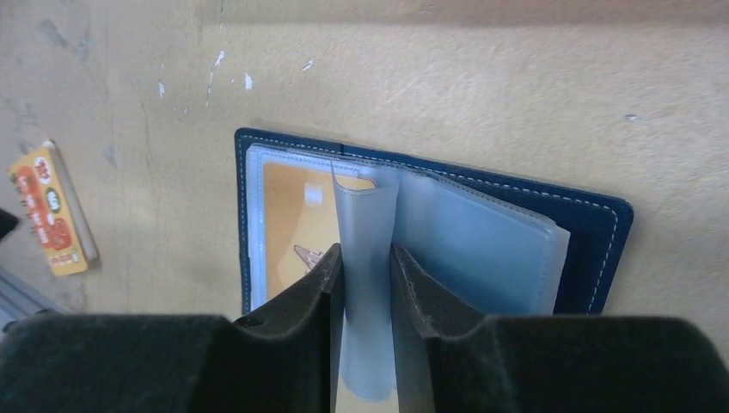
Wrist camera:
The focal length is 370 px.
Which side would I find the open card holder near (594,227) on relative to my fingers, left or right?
Going by the photo, right.
